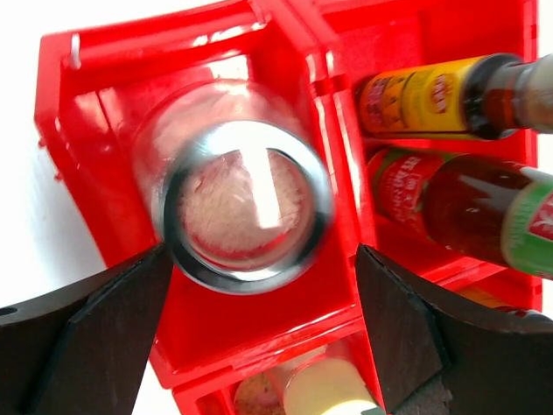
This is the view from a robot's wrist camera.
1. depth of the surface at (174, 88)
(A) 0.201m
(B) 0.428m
(A)
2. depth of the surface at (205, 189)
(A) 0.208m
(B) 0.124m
(B)
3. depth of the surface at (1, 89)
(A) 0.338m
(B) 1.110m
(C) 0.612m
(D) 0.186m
(D)
